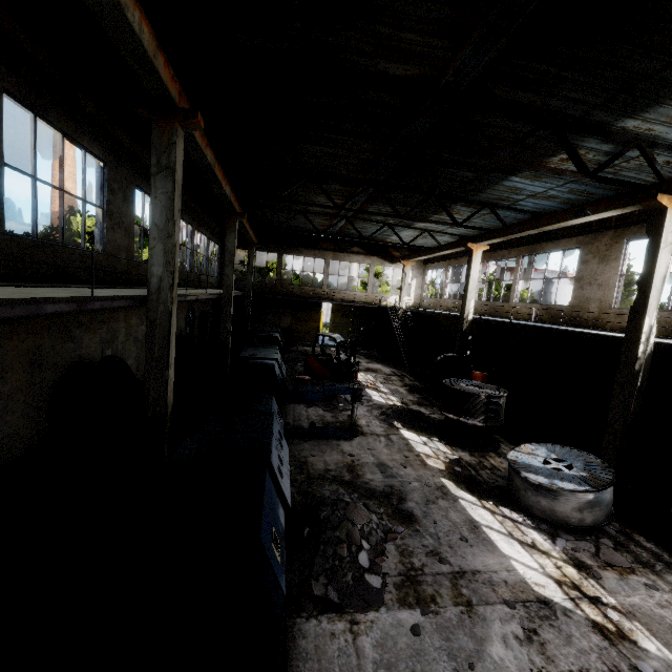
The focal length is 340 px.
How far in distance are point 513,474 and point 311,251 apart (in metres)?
24.7

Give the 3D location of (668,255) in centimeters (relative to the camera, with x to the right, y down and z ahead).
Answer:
(878, -212, 888)

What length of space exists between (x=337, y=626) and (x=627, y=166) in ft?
48.9

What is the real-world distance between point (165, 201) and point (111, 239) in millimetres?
4985

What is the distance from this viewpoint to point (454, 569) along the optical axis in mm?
5738

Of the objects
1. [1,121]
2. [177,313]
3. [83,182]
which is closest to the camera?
[1,121]

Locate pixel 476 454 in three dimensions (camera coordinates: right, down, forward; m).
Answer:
(4.35, 3.66, 10.42)

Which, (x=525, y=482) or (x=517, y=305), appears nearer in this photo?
(x=525, y=482)

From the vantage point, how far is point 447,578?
218 inches

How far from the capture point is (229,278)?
622 inches

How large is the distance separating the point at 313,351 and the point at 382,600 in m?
13.4

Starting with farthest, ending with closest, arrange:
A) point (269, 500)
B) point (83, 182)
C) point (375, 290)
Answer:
1. point (375, 290)
2. point (83, 182)
3. point (269, 500)

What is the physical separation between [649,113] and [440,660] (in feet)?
40.0

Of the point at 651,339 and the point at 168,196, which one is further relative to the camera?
the point at 651,339

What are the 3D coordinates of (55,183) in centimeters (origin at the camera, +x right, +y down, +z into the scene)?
(-5690, -3095, 6806)

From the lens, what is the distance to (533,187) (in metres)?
13.7

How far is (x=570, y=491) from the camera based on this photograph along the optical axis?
22.6ft

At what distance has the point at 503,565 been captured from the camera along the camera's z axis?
19.5ft

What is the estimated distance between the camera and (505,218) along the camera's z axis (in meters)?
18.5

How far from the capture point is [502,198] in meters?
15.4

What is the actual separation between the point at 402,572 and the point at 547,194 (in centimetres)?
1537

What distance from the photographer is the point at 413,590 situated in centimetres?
523

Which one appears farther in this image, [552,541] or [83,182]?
[83,182]
